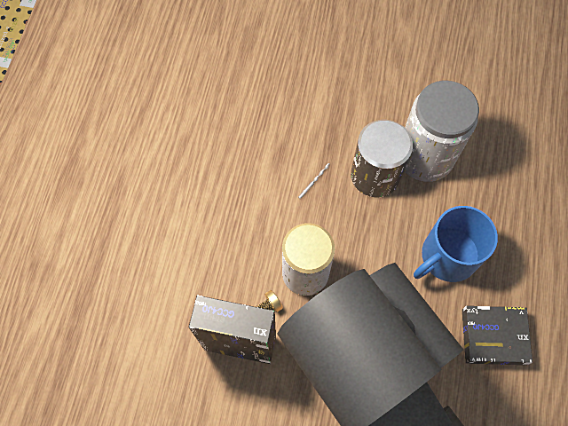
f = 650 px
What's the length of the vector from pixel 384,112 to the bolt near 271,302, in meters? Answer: Straight line: 0.355 m.
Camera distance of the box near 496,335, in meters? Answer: 0.870 m from the camera.
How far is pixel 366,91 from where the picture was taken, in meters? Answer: 1.034 m, roughly.
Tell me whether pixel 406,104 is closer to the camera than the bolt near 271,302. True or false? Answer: False
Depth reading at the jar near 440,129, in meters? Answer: The jar near 440,129 sits about 0.841 m away.
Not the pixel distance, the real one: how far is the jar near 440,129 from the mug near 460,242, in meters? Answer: 0.187 m
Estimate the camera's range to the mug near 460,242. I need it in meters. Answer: Maybe 0.940 m.
